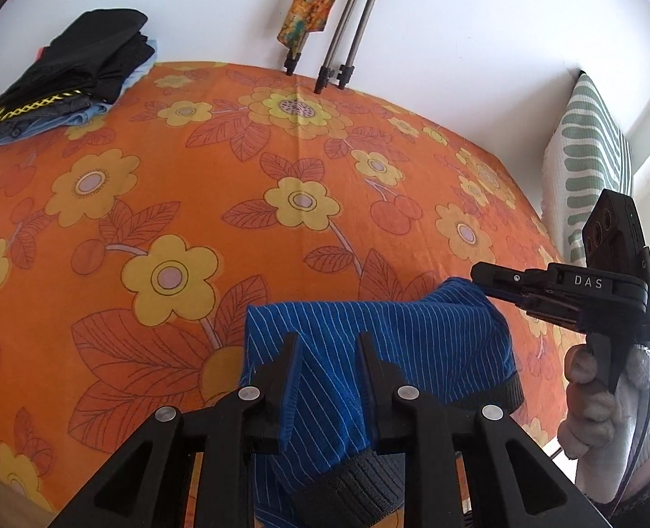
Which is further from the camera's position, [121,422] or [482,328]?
[482,328]

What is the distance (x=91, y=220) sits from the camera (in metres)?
0.166

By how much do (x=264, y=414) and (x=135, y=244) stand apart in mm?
168

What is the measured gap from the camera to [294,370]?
0.299 feet

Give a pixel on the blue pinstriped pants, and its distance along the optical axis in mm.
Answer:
[379, 330], 162 mm

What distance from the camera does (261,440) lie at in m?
0.063

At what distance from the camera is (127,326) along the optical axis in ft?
0.456

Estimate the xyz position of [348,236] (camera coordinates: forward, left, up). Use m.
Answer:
(0.241, -0.020, 0.024)

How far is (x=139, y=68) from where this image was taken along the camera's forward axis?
0.302 m

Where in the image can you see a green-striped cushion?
(592, 157)

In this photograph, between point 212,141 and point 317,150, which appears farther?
point 317,150

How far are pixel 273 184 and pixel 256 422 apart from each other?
0.219 metres

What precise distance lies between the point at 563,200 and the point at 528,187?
31.6cm

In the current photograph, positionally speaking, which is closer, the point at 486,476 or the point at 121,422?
the point at 486,476

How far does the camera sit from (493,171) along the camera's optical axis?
544mm

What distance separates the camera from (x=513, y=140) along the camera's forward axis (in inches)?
23.71

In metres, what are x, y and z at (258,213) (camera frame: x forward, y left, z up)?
(0.224, 0.055, 0.042)

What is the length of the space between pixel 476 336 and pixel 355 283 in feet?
0.331

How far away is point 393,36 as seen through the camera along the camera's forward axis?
0.401m
